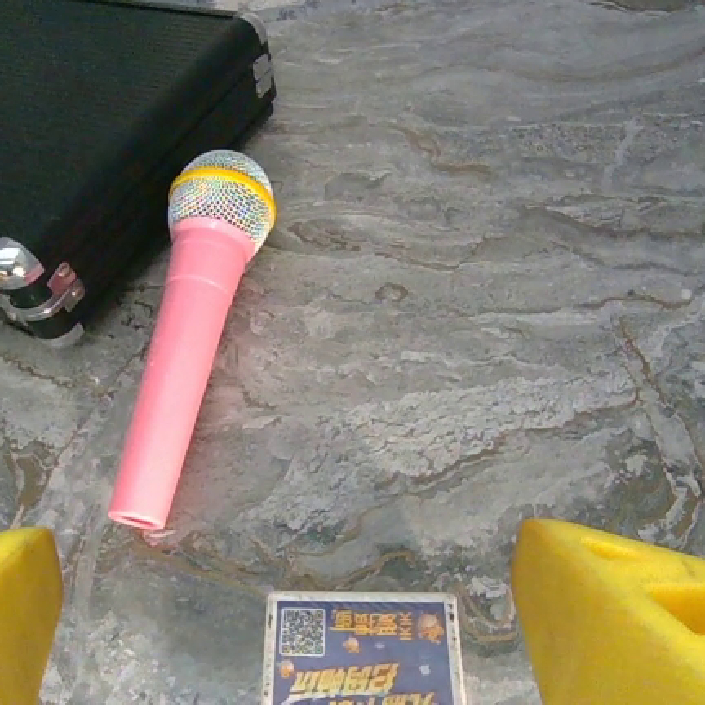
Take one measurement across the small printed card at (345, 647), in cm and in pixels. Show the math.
True span: about 5.9 cm
Opposite edges: (265, 647), (461, 647)
Span in the image = 461 - 265 = 196 px
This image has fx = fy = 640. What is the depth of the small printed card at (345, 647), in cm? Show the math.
Distance = focal length * true span / span in the image = 640 * 5.9 / 196 = 19.3 cm
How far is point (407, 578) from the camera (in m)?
0.220
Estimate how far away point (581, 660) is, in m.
0.075
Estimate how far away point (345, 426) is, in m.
0.259
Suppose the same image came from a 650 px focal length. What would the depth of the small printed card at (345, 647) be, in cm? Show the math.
Distance = focal length * true span / span in the image = 650 * 5.9 / 196 = 19.6 cm
